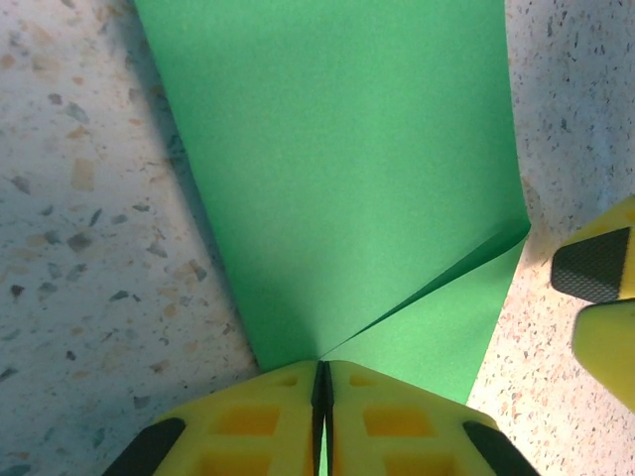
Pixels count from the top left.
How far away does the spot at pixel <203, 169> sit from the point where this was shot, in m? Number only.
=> 0.07
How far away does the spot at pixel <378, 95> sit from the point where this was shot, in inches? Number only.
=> 4
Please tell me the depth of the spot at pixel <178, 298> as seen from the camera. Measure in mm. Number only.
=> 75
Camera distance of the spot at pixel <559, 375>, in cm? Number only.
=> 16
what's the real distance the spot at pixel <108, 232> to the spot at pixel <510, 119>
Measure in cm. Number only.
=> 11
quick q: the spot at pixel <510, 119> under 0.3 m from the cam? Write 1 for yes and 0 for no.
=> 1
